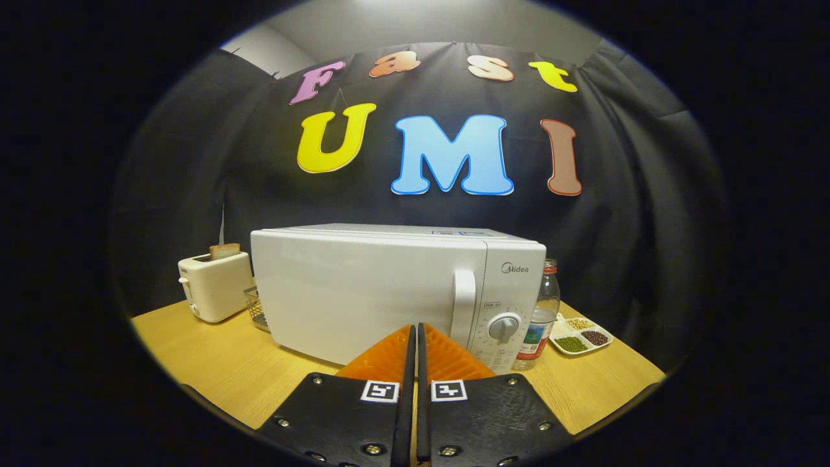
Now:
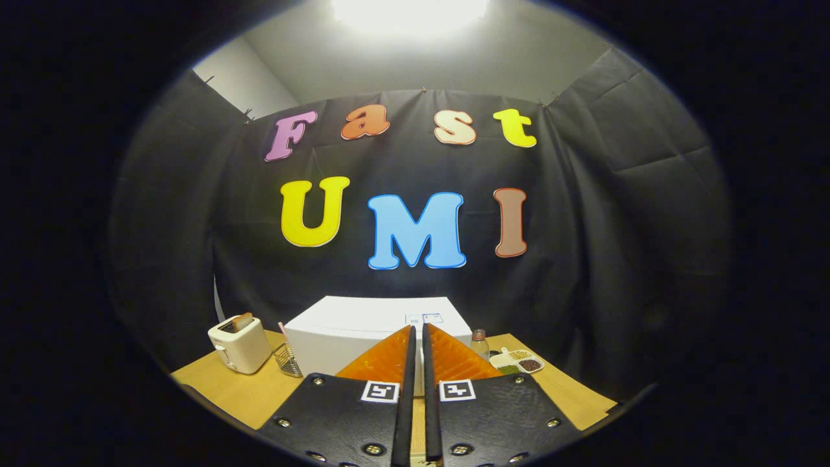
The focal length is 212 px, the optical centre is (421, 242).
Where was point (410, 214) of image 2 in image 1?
[445, 133]
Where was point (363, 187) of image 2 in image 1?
[391, 113]
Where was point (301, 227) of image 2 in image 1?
[318, 153]
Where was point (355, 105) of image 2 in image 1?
[384, 54]
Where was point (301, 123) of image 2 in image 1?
[328, 71]
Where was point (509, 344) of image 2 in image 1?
[564, 311]
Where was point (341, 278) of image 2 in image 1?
[357, 207]
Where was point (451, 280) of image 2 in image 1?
[494, 218]
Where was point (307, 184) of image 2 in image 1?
[330, 114]
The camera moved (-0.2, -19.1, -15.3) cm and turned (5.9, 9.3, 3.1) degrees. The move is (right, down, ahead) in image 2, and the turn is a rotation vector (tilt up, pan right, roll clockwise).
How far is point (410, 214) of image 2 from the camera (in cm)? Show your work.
Match in image 1: (445, 133)
Lens distortion: too large to triangulate
Depth ≈ 73.6 cm
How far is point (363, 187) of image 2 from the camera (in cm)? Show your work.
Match in image 1: (391, 113)
Lens distortion: too large to triangulate
Depth ≈ 75.0 cm
